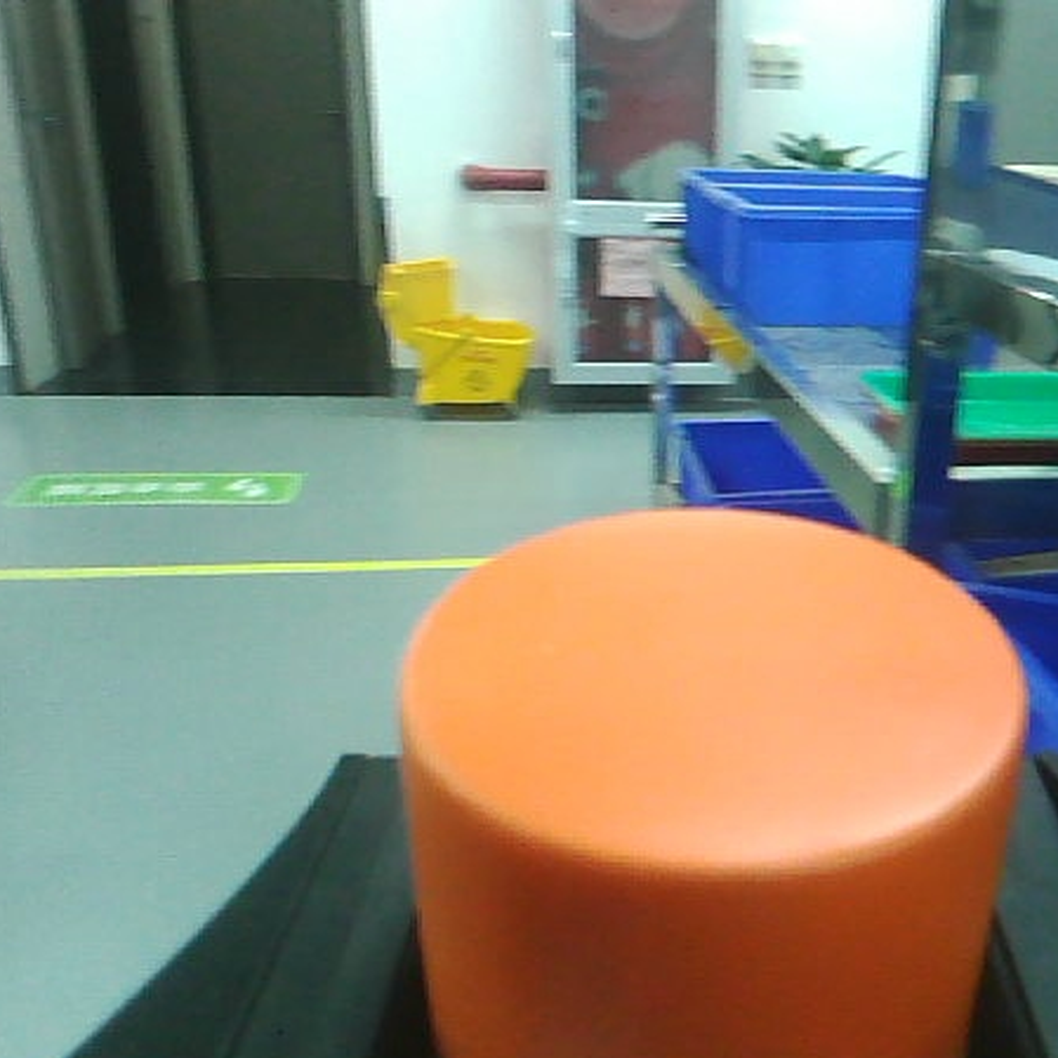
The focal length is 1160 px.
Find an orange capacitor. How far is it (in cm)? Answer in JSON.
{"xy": [710, 804], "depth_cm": 7.7}
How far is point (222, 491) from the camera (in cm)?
349.4
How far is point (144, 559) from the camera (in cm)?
299.9
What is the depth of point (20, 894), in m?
1.794
